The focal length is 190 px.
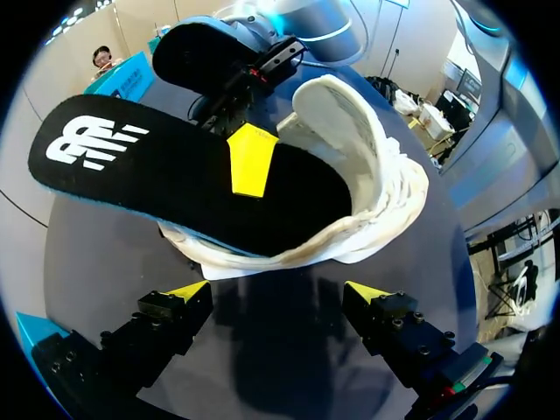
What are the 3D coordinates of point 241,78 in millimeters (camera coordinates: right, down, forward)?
(-27, -100, 107)

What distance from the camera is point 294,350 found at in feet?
0.500

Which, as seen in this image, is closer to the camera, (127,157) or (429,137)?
(127,157)

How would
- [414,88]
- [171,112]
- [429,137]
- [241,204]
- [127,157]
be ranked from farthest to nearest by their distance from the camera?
[414,88] → [429,137] → [171,112] → [241,204] → [127,157]

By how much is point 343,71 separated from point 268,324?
596 mm

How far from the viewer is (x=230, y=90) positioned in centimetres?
11.7

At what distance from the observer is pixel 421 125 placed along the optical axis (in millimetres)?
1478

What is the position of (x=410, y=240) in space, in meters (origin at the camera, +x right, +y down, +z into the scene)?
(0.175, 0.034, 0.198)

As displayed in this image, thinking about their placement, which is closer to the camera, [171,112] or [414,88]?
[171,112]

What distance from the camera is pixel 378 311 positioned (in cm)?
6.2

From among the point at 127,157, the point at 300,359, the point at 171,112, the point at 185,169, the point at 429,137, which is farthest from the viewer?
the point at 429,137

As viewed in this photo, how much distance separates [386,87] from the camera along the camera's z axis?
1440 mm

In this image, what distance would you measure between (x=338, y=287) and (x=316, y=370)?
9.9 cm

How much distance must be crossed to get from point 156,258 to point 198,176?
0.550 ft

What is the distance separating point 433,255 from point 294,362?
0.749 feet

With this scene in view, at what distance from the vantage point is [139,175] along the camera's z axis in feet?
0.211

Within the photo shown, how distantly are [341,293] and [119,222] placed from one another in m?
0.320

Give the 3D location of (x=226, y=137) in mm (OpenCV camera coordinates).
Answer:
(-32, -47, 103)

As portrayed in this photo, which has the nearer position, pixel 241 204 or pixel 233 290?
pixel 241 204

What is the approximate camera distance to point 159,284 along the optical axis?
0.576 feet

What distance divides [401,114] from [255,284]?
7.554ft

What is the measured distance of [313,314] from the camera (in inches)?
6.62

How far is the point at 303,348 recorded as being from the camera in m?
0.153
